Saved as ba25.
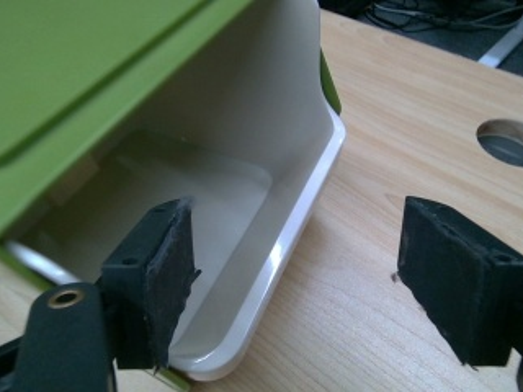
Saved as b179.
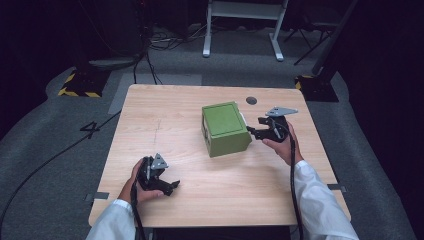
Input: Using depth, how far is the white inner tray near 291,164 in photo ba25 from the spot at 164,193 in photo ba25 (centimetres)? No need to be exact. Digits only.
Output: 8
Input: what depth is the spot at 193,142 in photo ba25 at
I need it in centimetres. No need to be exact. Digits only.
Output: 25
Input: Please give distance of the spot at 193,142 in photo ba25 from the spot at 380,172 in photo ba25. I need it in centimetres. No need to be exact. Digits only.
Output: 13
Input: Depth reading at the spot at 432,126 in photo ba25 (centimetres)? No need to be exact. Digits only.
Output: 26
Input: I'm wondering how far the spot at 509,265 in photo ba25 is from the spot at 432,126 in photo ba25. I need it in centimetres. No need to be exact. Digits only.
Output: 23
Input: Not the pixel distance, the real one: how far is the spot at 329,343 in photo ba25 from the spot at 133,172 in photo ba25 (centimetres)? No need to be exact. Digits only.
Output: 16
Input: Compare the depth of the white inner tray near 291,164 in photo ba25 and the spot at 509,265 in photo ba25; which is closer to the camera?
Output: spot at 509,265 in photo ba25
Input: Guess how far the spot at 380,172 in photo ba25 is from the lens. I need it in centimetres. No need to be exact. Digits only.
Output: 24
